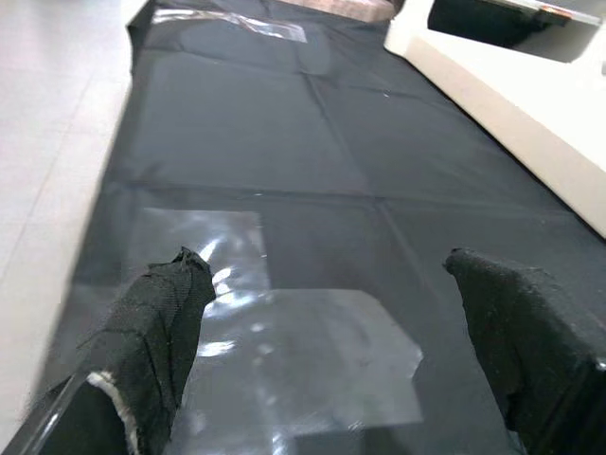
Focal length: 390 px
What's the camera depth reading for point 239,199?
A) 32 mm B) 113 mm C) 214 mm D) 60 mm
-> C) 214 mm
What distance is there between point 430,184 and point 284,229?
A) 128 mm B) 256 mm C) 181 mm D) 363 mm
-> A) 128 mm
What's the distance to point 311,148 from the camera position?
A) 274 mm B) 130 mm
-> A) 274 mm
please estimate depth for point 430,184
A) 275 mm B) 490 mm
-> A) 275 mm
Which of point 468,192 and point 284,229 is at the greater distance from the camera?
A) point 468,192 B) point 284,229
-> A) point 468,192
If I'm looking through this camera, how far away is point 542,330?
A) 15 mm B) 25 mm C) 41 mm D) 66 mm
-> D) 66 mm
